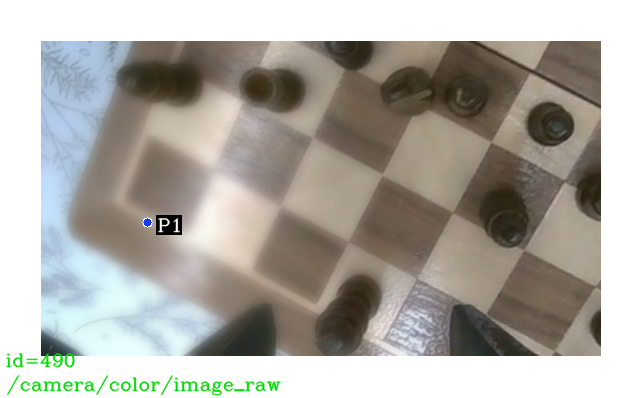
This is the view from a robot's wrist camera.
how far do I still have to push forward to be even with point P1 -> That'd be 0.086 meters.
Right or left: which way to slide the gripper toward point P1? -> left
